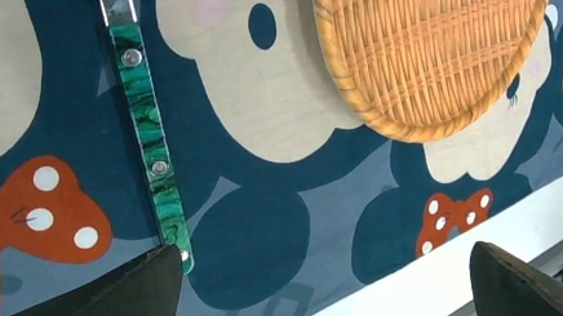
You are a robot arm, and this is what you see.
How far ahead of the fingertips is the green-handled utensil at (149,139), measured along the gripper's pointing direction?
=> ~2.5 inches.
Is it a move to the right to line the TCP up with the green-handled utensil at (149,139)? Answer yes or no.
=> No.
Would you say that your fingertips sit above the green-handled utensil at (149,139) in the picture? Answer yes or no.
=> No.
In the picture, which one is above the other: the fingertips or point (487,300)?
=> The fingertips.
